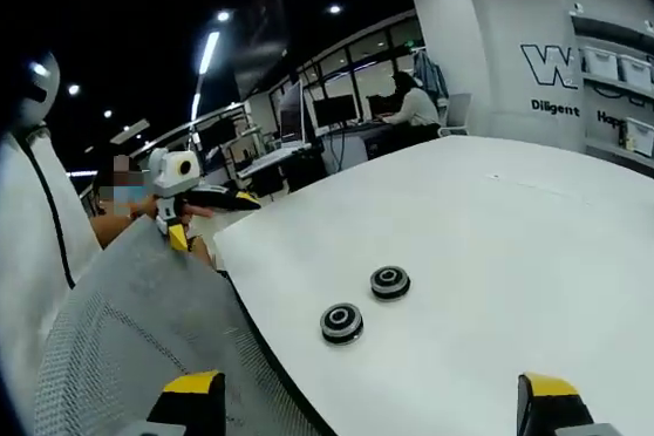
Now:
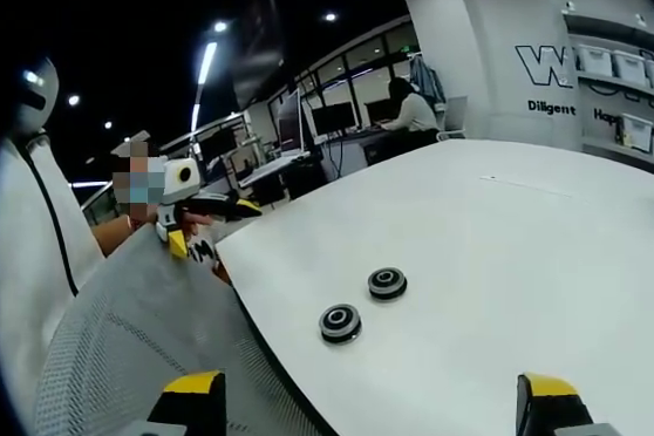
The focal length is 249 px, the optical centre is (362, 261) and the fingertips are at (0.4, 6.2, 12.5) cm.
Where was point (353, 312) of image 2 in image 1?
[355, 311]
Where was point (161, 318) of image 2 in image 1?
[159, 312]
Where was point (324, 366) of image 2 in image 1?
[325, 366]
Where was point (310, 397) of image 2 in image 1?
[309, 399]
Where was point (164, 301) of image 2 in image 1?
[162, 296]
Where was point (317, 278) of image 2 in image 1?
[316, 274]
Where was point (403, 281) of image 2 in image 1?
[407, 281]
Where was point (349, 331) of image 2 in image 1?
[351, 331]
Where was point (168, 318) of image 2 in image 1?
[166, 312]
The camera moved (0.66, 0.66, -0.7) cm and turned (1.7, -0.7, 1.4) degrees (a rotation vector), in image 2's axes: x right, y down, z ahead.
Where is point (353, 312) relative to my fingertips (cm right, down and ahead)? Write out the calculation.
In image 1: (355, 311)
Lens distortion: small
Corrected for the turn = (355, 311) rotated by (-1.7, 0.7, -1.4) degrees = (359, 319)
Shift in y = 319 - 312 = 7 px, too small to triangulate
Estimated depth ≈ 25.1 cm
Right of the camera = (x - centre x) * depth / focal length = (353 - 362) * 25.1 / 249 = -0.9 cm
Down from the camera = (y - centre y) * depth / focal length = (312 - 261) * 25.1 / 249 = 5.1 cm
From the fingertips = (right, down, depth) - fingertips = (-0.9, 5.1, 25.1) - (0.4, 6.2, 12.5) = (-1.3, -1.1, 12.6) cm
Would closing now pinch that exact spot? no
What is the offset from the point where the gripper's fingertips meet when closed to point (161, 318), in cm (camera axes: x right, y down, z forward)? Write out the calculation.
In image 1: (159, 312)
Lens distortion: too large to triangulate
Estimated depth ≈ 18.5 cm
Right of the camera ≈ -20.4 cm
Down from the camera ≈ 5.7 cm
From the fingertips = (right, down, depth) - fingertips = (-20.4, 5.7, 18.5) - (0.4, 6.2, 12.5) = (-20.8, -0.5, 6.0) cm
Would closing now pinch that exact spot? no
